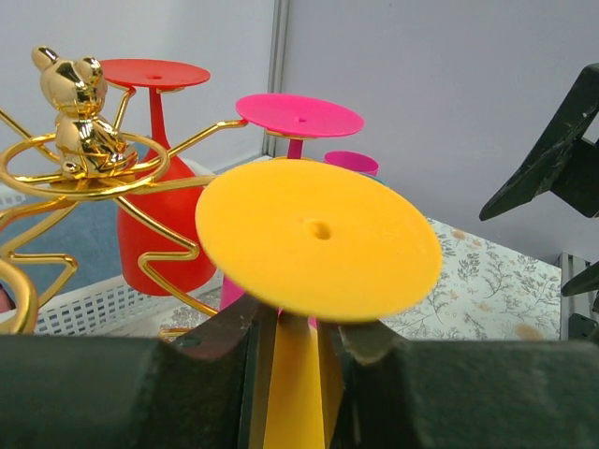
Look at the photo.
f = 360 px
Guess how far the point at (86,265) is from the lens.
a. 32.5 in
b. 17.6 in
b
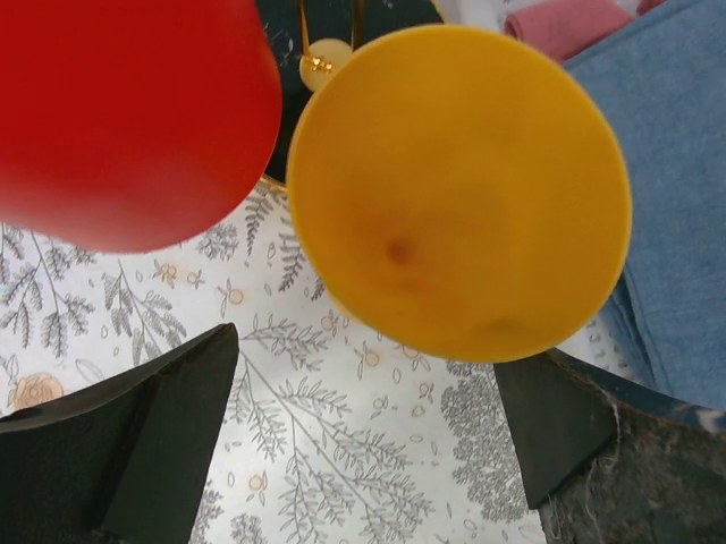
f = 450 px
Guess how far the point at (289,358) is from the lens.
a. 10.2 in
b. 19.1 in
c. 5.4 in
a
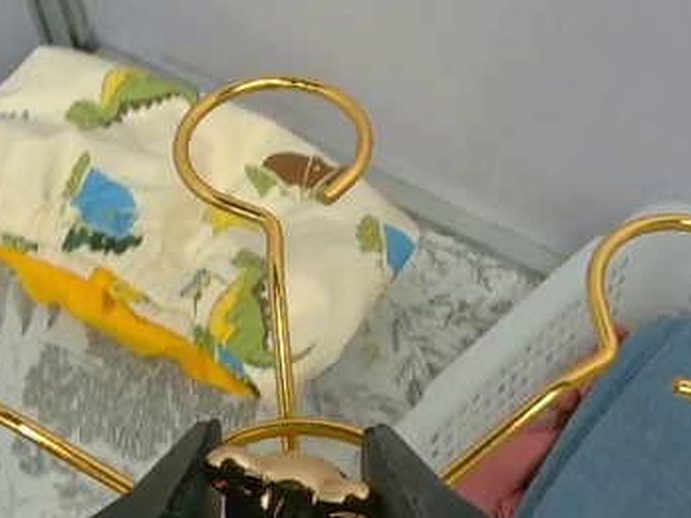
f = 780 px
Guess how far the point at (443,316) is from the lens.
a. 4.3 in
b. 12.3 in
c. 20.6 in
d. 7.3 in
c
